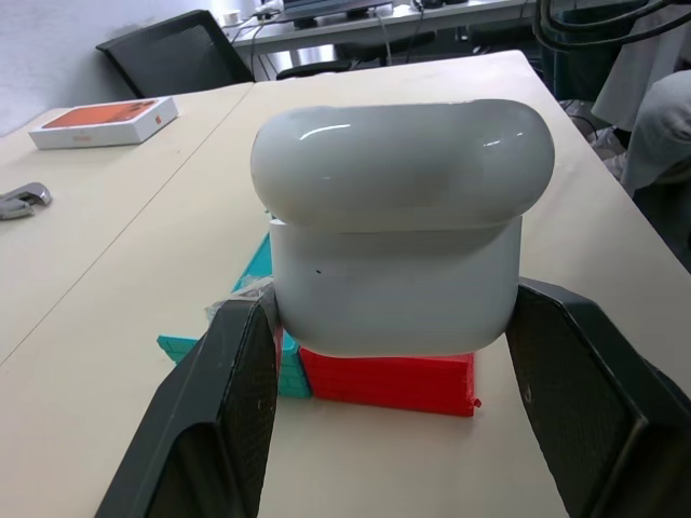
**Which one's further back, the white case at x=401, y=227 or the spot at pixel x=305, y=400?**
spot at pixel x=305, y=400

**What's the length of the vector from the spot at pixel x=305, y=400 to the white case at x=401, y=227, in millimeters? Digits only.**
158

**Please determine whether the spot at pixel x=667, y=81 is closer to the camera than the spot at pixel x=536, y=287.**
nope

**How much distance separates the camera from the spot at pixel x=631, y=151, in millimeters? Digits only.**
1142

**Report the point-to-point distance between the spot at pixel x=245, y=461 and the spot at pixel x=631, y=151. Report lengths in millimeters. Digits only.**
1384

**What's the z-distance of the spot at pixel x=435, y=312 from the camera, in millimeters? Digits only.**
85

